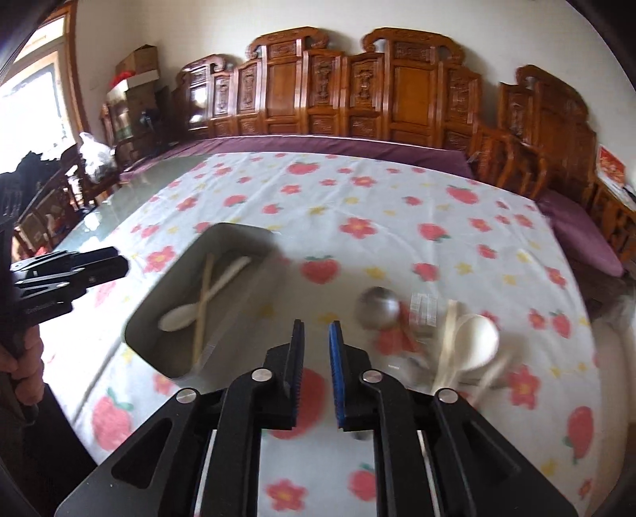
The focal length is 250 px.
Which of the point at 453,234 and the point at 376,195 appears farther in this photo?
the point at 376,195

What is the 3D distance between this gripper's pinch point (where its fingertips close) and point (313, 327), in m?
0.136

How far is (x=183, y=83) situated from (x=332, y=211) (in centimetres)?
185.9

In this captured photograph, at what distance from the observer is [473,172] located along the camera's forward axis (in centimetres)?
81.0

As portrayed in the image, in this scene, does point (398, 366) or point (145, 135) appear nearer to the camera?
point (398, 366)

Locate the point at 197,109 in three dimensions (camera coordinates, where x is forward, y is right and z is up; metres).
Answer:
(1.347, -0.864, 1.149)

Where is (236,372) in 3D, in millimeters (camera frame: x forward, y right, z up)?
(226, -82, -107)

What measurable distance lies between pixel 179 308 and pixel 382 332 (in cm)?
24.1

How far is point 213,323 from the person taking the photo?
10.58 inches

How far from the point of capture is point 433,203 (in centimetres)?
43.0

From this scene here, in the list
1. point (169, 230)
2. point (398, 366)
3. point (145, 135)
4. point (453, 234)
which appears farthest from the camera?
point (145, 135)

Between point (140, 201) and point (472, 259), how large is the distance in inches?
31.88

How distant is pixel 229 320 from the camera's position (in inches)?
8.28

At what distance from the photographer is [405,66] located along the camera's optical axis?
827mm

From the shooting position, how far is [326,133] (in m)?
1.169

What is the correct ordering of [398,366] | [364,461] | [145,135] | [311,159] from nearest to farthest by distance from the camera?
1. [364,461]
2. [398,366]
3. [311,159]
4. [145,135]

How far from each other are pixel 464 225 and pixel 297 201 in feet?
1.034

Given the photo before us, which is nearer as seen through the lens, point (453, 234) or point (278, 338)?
point (278, 338)

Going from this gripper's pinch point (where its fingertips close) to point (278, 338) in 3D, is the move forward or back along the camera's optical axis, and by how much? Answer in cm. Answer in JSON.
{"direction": "forward", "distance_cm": 12.6}

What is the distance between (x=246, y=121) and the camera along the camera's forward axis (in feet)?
4.207

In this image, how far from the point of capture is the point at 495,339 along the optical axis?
202 mm

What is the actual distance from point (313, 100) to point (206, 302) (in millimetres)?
1245

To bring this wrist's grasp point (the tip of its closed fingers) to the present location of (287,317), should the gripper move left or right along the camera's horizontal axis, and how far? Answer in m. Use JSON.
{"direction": "left", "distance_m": 0.034}

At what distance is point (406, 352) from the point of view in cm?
23.3

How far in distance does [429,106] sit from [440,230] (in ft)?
3.116

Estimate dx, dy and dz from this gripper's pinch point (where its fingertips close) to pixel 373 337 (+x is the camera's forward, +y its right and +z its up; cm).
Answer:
(12.0, 6.0, -3.6)

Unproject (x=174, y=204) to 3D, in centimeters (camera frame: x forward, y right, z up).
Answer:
(49.9, -33.8, 15.2)
